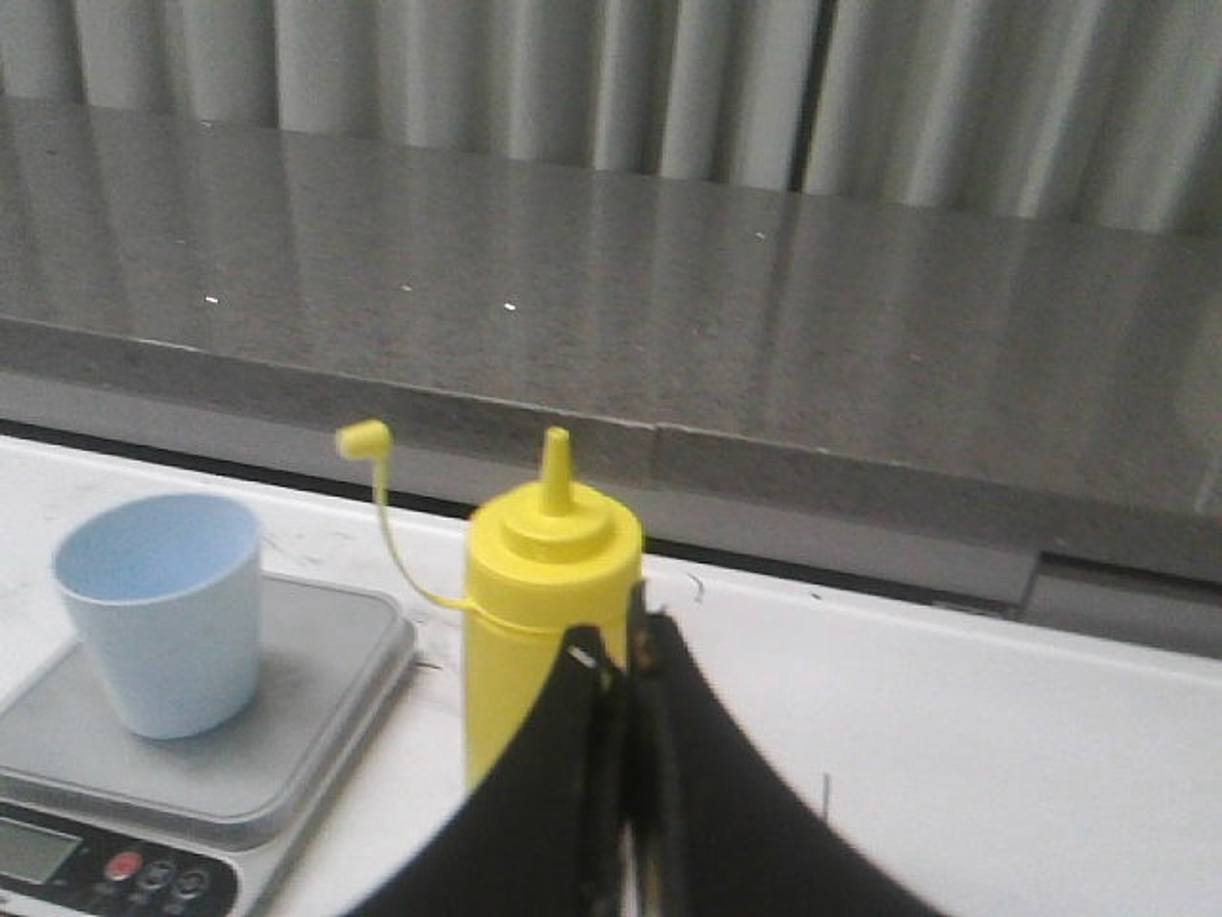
If the cup were shoved to the right across the picture, would it head toward the edge or the middle? Format: JSON -> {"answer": "the middle"}
Would taping a card over the right half of the image leave the scale at (121, 822) mostly uncovered? Format: JSON -> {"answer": "yes"}
